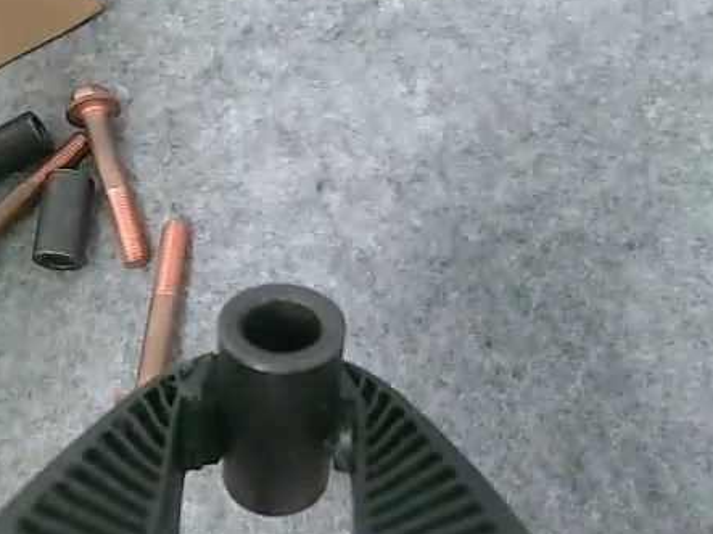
Say whether the black sleeve at (280, 436) is located less than 8.3 centimetres from the camera that shot this.
Answer:
No.
From the camera, how far is the surface at (406, 298)?
Answer:
25.0 centimetres.
Please report the distance between the lens and the surface at (65, 481).
Answer:
9.1 centimetres.
By what amount is the surface at (65, 139) deeper than the surface at (620, 330)?
Answer:
5.0 centimetres.
What's the distance from my viewpoint to the surface at (465, 89)?
Answer:
27.5 centimetres.
Depth of the surface at (475, 335) from the viewer?
Answer:
24.3 centimetres.
